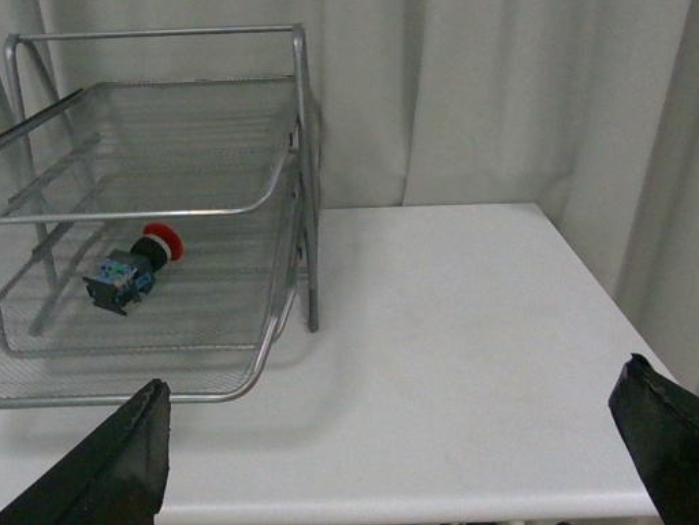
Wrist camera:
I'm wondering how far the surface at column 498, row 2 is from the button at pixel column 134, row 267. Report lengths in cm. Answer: roughly 49.0 centimeters
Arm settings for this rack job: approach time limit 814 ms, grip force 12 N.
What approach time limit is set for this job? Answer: 814 ms
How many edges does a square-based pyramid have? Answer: Eight edges
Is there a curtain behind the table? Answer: Yes, a pale curtain hangs behind the table.
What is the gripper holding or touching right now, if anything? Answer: Nothing; it's empty.
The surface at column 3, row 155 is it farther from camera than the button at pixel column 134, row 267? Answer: yep
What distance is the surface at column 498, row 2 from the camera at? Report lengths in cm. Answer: roughly 61.5 centimeters
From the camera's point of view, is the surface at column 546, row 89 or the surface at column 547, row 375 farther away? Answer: the surface at column 546, row 89
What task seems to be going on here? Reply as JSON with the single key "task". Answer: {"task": "moving an item between the mesh rack and the table"}
